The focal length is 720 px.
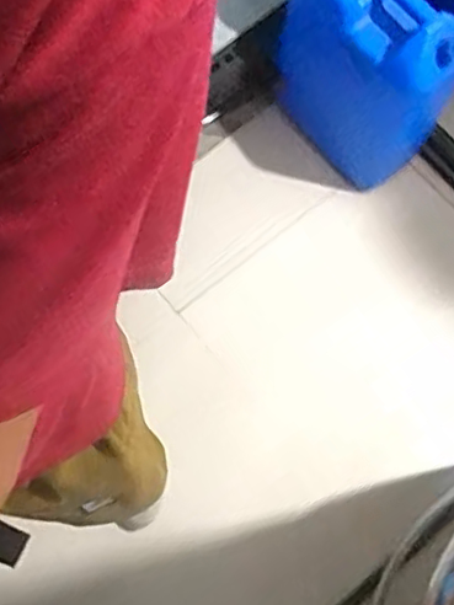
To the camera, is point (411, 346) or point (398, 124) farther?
point (411, 346)

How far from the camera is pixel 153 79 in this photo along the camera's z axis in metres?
0.214

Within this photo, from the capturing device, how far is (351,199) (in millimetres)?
1620

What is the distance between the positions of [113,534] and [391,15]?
3.910 feet

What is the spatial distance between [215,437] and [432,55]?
93.5 cm

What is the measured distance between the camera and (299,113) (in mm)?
1464

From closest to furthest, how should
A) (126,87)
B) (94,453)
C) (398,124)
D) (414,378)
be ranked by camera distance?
1. (126,87)
2. (94,453)
3. (398,124)
4. (414,378)

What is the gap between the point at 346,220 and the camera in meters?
1.632

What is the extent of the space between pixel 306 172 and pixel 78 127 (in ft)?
4.435

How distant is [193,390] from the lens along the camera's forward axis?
169.6 centimetres

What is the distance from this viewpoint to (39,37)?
0.611ft

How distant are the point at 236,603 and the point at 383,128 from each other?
993 millimetres

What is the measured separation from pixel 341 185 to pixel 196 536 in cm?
83.0

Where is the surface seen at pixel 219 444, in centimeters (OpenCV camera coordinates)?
(-1.7, 33.0, 166.3)

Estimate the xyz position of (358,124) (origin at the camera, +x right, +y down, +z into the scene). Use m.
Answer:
(0.243, -0.328, 1.347)

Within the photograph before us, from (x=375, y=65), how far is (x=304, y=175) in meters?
0.349

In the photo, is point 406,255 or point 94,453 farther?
point 406,255

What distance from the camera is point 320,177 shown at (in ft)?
4.993

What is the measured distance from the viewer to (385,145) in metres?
1.378

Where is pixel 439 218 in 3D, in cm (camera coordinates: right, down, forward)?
(45.5, -18.0, 155.7)

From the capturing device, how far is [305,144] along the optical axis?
4.964 feet

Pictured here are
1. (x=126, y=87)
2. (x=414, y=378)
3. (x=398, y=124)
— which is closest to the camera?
(x=126, y=87)
